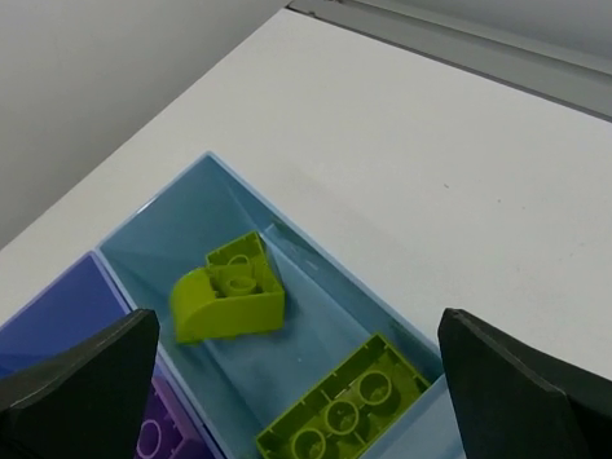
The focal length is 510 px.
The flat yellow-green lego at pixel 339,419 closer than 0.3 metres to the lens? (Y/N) Y
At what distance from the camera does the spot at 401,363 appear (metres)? I'd say 0.187 metres.
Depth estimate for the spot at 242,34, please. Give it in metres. Close to 0.542 metres.
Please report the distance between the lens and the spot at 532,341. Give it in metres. Roughly 0.217 metres.
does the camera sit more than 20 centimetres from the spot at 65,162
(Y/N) Y
